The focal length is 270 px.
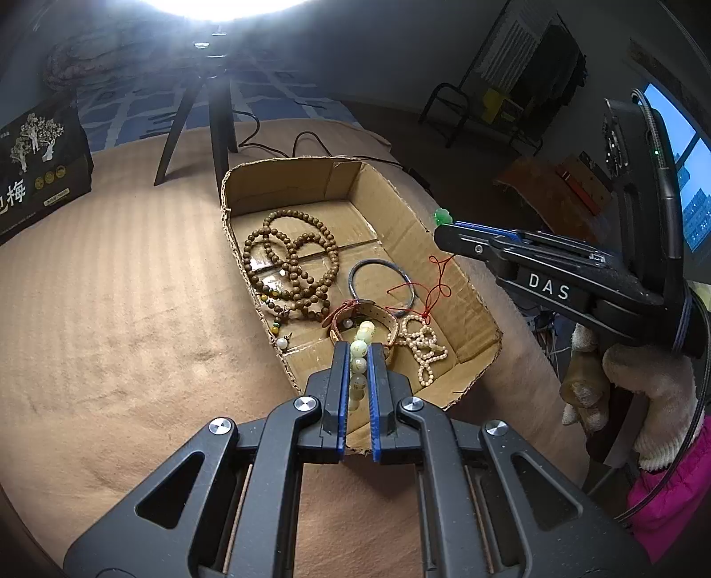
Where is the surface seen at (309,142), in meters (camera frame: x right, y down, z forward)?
(-0.076, -0.228, 0.408)

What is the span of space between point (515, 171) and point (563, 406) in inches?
56.15

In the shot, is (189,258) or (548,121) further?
(548,121)

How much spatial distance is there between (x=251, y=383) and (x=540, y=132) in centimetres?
274.9

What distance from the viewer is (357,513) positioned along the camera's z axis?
151 millimetres

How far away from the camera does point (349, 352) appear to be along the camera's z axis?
11.3 centimetres

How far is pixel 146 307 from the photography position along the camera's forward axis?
0.612ft

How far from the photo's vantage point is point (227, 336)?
7.94 inches

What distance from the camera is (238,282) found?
233mm

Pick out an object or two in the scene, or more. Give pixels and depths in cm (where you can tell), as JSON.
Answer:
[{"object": "red cord", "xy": [433, 286]}, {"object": "cardboard box", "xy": [470, 284], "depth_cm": 23.5}, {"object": "brown leather strap", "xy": [355, 313], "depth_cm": 23.8}, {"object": "black tripod", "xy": [213, 129], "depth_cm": 22.6}, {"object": "pale green bead bracelet", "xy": [361, 351]}, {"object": "tan blanket", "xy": [124, 311], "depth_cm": 17.5}]

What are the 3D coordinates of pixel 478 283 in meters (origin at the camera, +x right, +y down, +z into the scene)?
(0.165, 0.005, 0.341)

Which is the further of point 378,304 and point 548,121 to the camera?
point 548,121

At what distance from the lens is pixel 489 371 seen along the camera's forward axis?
0.265 metres

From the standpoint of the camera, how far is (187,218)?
25.4cm

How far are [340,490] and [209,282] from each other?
206mm

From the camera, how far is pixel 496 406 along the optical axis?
24.2cm

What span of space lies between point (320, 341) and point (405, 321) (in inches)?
3.28

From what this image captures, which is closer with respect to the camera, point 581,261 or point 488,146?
point 581,261
